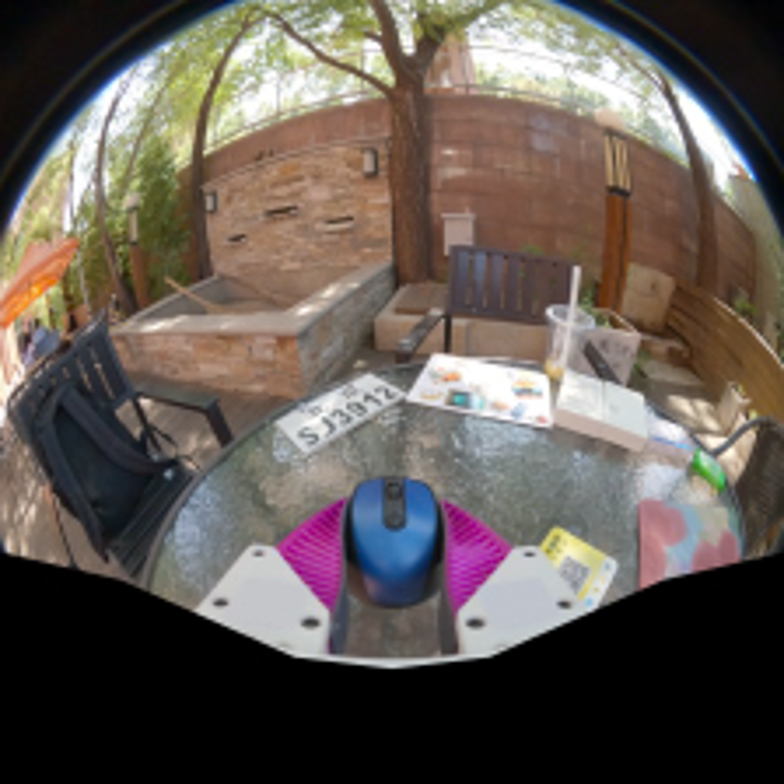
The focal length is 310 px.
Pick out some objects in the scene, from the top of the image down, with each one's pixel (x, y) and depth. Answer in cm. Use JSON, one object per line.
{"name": "black chair", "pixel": [502, 285], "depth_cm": 101.4}
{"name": "clear plastic cup", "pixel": [558, 316], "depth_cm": 45.1}
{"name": "white box", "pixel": [607, 411], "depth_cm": 35.0}
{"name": "white license plate", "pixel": [320, 421], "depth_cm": 39.9}
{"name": "yellow card", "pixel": [582, 568], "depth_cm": 20.4}

